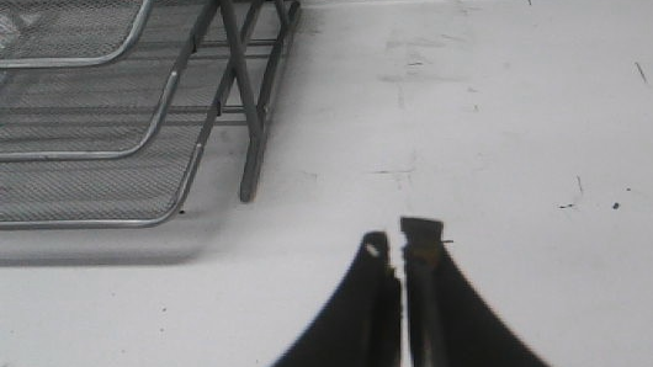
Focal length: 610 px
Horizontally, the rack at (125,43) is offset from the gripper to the left.
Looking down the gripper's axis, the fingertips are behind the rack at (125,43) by 23.9 centimeters.
